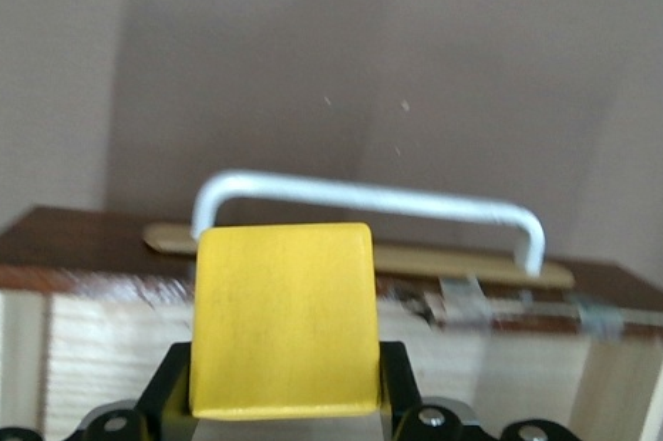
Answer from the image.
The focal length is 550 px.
[request] A rangefinder aimed at the yellow block seen at (286, 339) accidentally measured the handle instead. Is the resulting reading for the yellow block seen at (286, 339) too low or too high?
[reply] too high
[request] If the camera moved only as far as the handle is away, would it still fall short of the yellow block seen at (286, 339)?
[reply] no
[request] Would a gripper nudging the handle straight to the image's closest side edge push it right or left?
[reply] left
[request] Is the left half of the image free of the handle?
[reply] no
[request] If fog creeps into the image from the bottom edge, which of the handle or the yellow block seen at (286, 339) is swallowed first?
[reply] the yellow block
